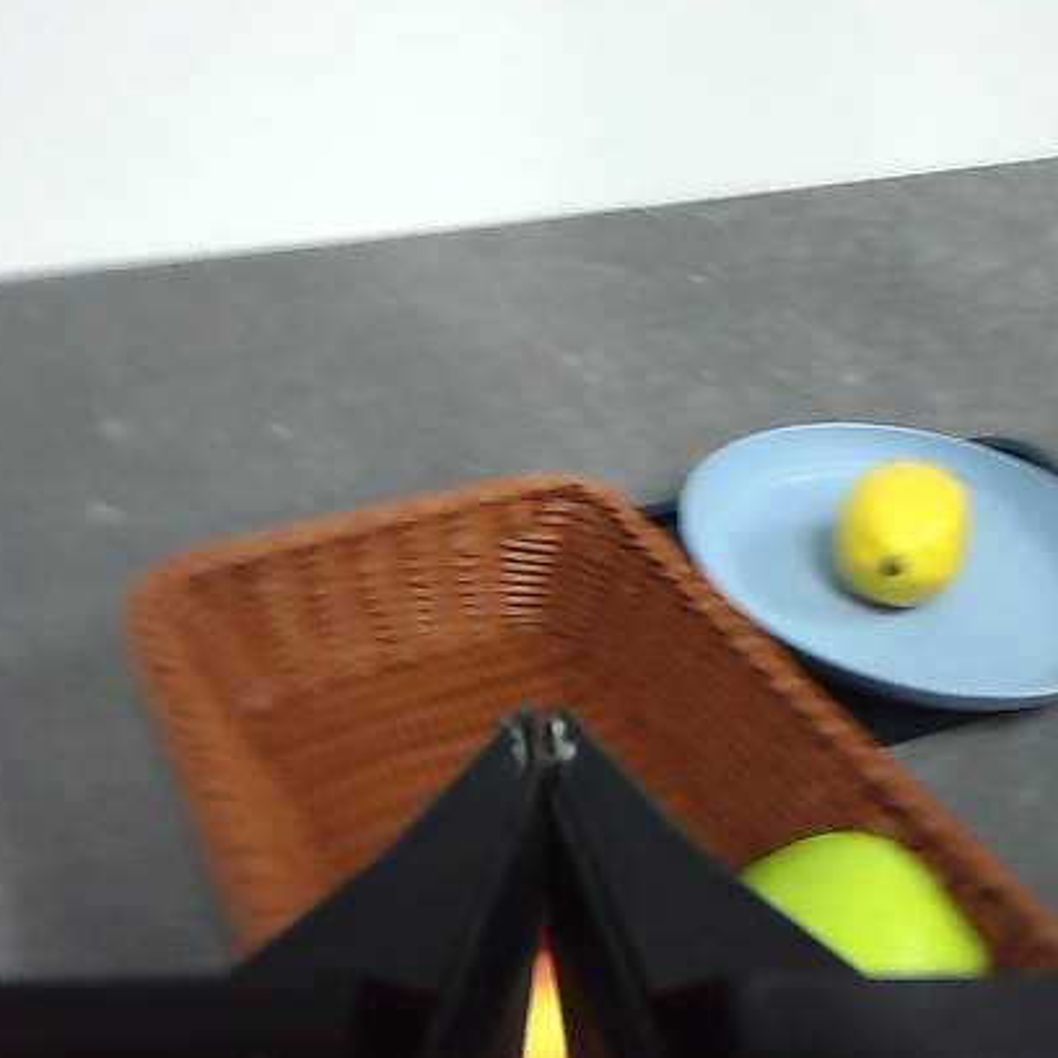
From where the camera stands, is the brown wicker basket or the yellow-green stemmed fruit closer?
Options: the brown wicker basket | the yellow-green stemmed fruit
the yellow-green stemmed fruit
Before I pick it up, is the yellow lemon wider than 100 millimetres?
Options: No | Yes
No
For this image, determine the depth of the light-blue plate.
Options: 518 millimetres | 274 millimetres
518 millimetres
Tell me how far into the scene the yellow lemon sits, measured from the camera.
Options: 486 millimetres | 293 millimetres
486 millimetres
